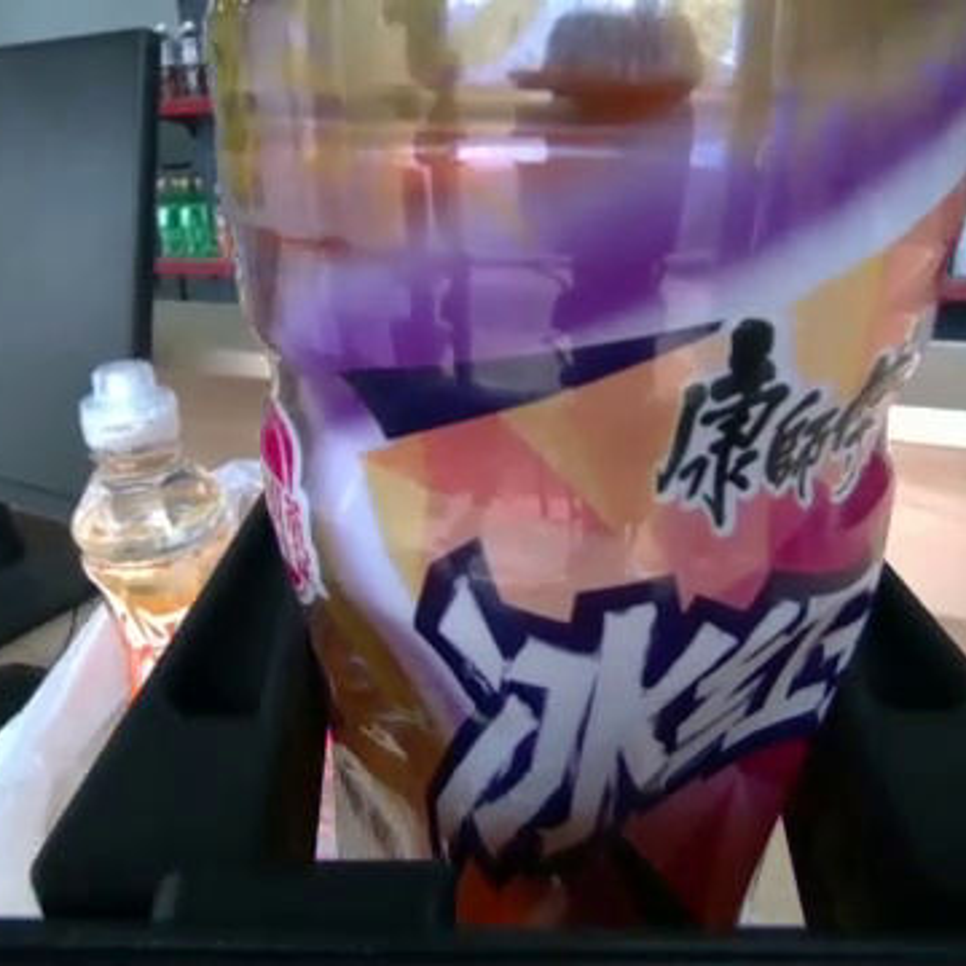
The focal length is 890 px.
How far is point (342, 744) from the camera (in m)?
0.092
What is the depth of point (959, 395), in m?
0.454
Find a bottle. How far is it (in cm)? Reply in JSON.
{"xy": [156, 521], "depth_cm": 36.7}
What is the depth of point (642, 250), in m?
0.057
